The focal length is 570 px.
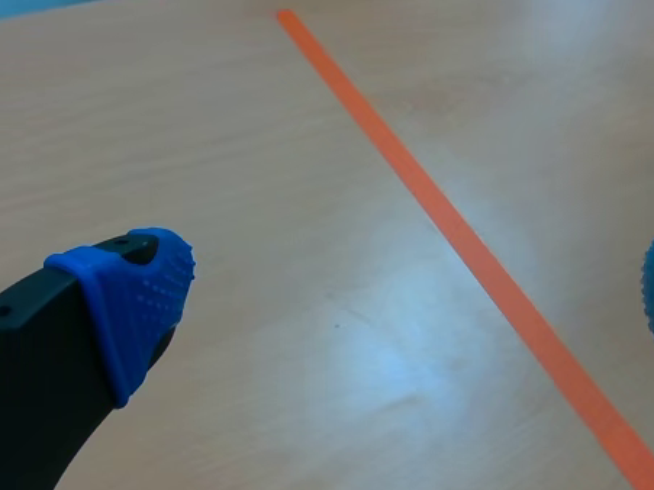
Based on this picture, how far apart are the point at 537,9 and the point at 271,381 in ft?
1.431

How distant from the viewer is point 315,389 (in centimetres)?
29.9

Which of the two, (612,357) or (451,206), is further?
(451,206)

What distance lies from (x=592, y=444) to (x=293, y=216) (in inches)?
8.50

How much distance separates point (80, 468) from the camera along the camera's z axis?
10.97 inches

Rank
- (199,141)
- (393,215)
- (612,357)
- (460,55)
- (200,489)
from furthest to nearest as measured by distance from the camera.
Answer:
(460,55) > (199,141) > (393,215) > (612,357) > (200,489)

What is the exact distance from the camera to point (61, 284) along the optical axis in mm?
83

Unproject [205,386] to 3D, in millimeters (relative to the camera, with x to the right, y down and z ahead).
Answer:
(-62, 73, 302)

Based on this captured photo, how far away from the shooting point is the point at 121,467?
0.279m

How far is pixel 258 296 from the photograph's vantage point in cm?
33.5

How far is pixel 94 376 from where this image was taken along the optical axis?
0.090m

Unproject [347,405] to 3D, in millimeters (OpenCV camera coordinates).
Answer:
(11, 81, 292)

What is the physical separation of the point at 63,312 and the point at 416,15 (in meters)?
0.506

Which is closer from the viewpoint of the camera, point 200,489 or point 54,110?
point 200,489

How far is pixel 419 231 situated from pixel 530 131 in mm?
133

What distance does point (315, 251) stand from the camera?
0.354m

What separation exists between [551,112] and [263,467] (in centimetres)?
33.2

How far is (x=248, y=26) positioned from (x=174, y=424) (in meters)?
0.362

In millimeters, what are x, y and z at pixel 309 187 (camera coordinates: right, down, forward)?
(-11, -39, 388)

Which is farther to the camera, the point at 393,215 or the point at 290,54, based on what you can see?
the point at 290,54

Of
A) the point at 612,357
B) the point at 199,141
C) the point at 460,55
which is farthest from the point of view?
the point at 460,55

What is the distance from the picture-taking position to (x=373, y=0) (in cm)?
53.8

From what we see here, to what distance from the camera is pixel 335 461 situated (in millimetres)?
275
